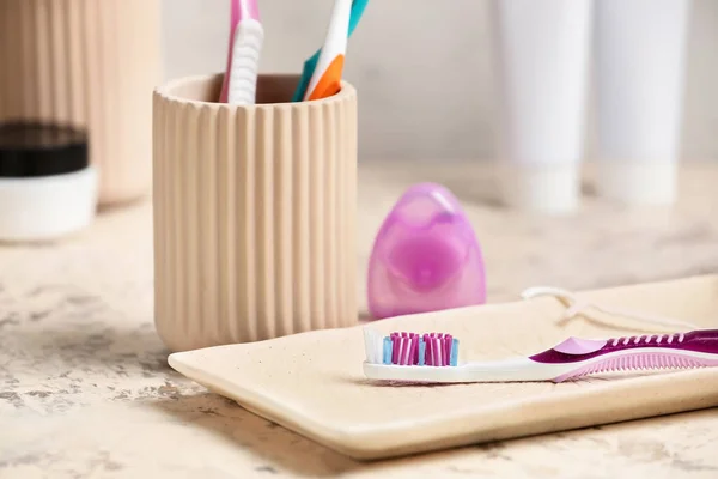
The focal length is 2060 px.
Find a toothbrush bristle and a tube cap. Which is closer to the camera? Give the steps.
Toothbrush bristle: at (411, 349), depth ≈ 70.5 cm
Tube cap: at (541, 187), depth ≈ 97.2 cm
Compare the depths: 70.5 < 97.2
Answer: toothbrush bristle
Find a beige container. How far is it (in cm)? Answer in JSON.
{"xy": [251, 212], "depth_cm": 73.4}
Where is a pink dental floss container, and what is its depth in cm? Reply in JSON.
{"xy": [425, 256], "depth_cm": 79.4}
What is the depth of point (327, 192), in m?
0.74
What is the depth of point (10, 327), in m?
0.80
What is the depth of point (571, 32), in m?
0.95
